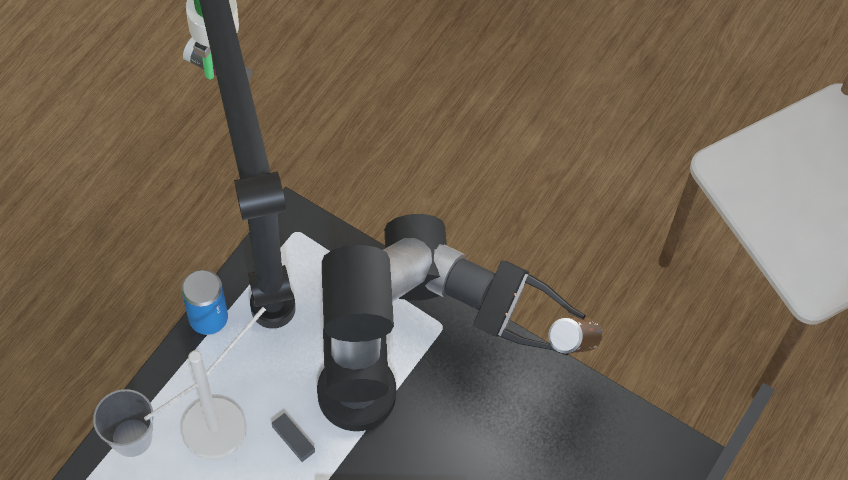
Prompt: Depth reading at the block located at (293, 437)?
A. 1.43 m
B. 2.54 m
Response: B

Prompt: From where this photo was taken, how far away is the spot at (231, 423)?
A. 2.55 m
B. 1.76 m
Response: A

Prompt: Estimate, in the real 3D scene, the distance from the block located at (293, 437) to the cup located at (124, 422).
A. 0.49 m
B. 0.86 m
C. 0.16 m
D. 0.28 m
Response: D

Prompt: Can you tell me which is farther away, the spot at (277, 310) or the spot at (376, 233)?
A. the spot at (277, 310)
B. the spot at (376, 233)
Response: B

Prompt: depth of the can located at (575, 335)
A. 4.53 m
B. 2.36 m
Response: B

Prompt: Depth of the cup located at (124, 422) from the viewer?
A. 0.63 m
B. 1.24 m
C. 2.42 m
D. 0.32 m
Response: C

